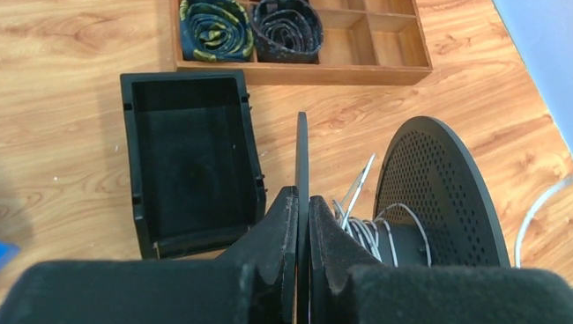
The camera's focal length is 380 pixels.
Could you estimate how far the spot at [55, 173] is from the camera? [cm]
approx. 40.1 cm

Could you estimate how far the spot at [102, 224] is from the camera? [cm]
approx. 40.2 cm

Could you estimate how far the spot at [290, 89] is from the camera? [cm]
approx. 50.6 cm

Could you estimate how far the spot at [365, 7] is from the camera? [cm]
approx. 52.2 cm

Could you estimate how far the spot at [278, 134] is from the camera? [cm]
approx. 48.4 cm

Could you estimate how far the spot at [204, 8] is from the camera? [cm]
approx. 44.5 cm

